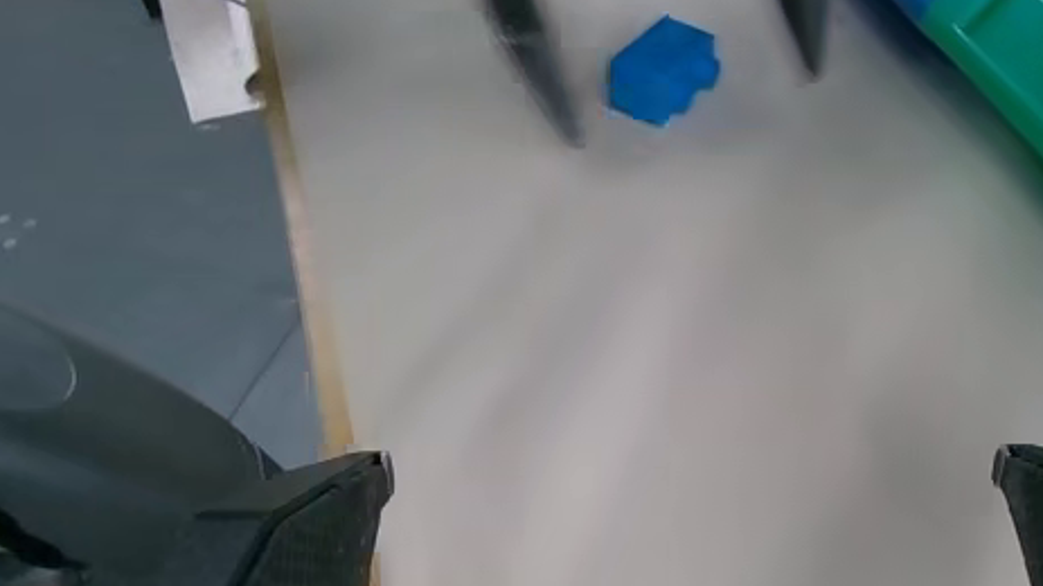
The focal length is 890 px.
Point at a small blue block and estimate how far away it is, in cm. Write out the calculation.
Pixel: (665, 68)
Opposite edges: (616, 110), (710, 36)
Size in the image = sqrt((710 - 616)^2 + (110 - 36)^2) = 120 px
Real size ≈ 3.6 cm
Distance from the camera = focal length * real size / size in the image = 890 * 3.6 / 120 = 26.7 cm
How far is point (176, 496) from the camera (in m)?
0.391
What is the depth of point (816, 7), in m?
0.236
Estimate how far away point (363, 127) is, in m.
0.280
